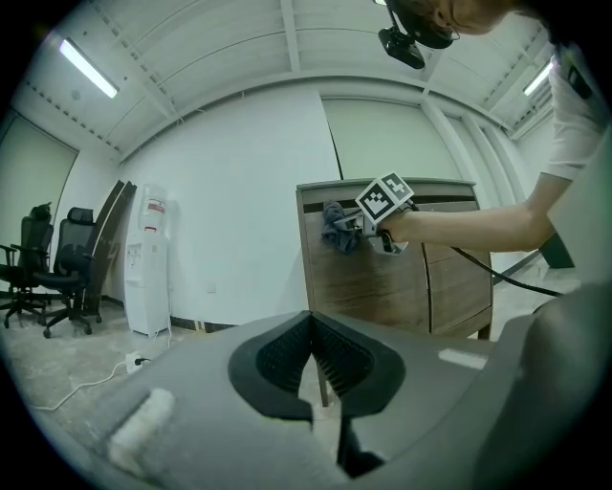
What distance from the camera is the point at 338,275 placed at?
15.18 inches

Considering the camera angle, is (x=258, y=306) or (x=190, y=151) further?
(x=190, y=151)

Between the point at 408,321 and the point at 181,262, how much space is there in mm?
1509

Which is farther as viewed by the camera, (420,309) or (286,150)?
(286,150)

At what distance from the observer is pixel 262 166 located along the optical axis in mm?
1047

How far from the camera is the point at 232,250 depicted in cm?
96.3

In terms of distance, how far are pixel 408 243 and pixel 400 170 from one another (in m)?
1.195

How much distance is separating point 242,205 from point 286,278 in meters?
0.630

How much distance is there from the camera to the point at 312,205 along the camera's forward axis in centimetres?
42.0

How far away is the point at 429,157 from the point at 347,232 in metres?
1.725

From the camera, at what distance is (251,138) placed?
3.627ft

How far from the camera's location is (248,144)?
109.5 centimetres

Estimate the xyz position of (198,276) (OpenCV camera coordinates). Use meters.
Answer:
(-0.855, 0.266, 0.955)

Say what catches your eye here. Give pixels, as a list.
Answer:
- white water dispenser (148, 259)

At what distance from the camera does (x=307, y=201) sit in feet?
1.386

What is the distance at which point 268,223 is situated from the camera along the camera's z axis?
973mm

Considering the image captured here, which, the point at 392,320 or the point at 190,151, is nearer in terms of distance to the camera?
the point at 392,320

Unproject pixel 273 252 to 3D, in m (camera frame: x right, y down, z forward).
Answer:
(-0.232, 0.067, 0.943)
